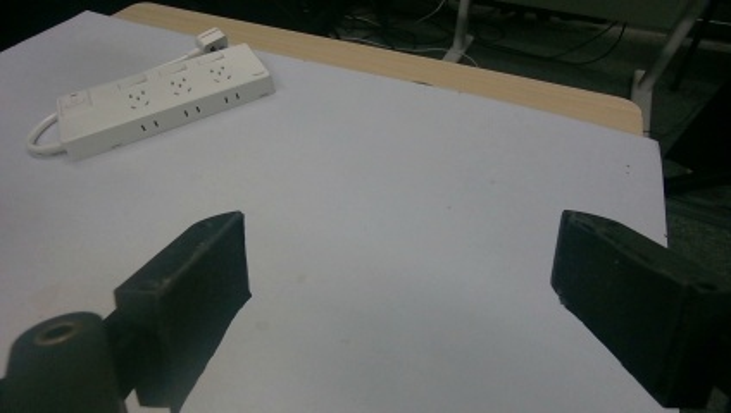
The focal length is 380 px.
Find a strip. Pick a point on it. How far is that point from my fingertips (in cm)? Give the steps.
Where the fingertips would meet: pixel (394, 228), depth ≈ 11.2 cm
Strip: pixel (162, 98), depth ≈ 39.0 cm
Ahead = object depth − fingertip depth = 39.0 − 11.2 = 27.8 cm
Right of the fingertips ≈ -22.0 cm
Down from the fingertips ≈ -11.9 cm
Total distance = √(ahead² + right² + down²) = √(27.8² + (-22.0)² + (-11.9)²) = 37.4 cm
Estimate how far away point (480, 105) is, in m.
0.400
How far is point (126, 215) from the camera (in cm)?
32.1
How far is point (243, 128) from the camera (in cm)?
39.1
